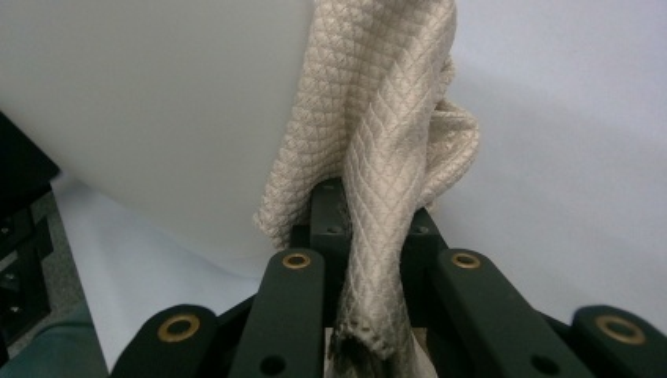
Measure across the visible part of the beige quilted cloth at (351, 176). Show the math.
Physical size: about 4.3 cm
Edges: (277, 157), (434, 199)
Apparent size = sqrt((434 - 277)^2 + (199 - 157)^2) = 163 px
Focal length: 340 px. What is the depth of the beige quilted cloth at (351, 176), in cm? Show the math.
Depth = focal length * physical size / apparent size = 340 * 4.3 / 163 = 9.0 cm
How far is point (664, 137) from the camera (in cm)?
12.1
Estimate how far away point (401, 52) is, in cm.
8.0
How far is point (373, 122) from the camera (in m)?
0.083
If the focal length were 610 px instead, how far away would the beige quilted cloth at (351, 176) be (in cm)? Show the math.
Depth = focal length * physical size / apparent size = 610 * 4.3 / 163 = 16.1 cm
